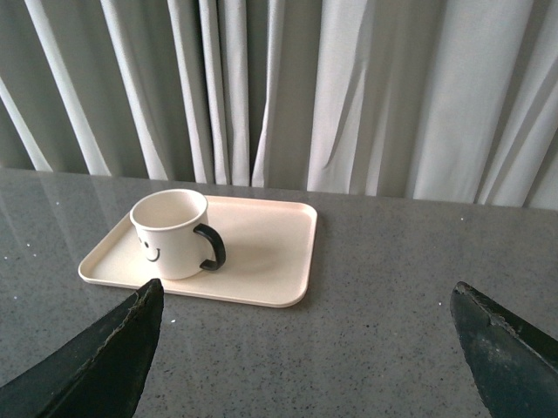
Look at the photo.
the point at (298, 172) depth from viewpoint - 26 in
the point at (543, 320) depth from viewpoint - 15 in
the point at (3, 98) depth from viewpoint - 25 in
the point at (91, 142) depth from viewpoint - 26 in
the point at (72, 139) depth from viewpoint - 28 in
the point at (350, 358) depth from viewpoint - 14 in
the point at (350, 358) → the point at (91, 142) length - 24 in
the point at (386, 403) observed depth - 12 in
